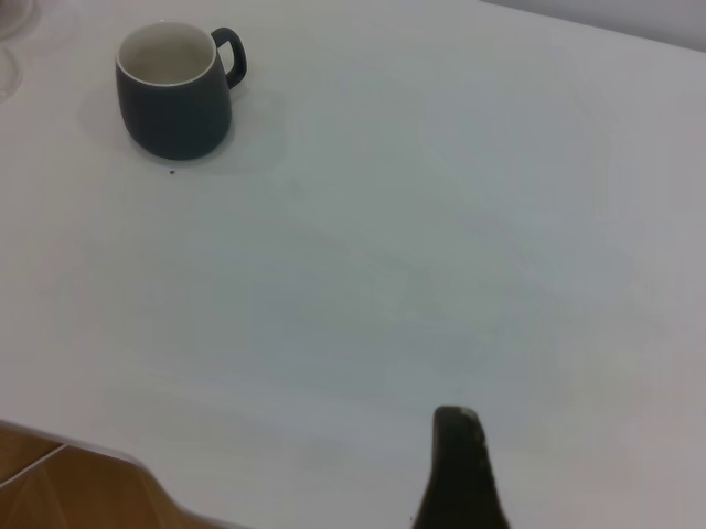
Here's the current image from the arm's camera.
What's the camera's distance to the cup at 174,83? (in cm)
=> 53 centimetres
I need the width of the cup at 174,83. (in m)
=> 0.09 metres
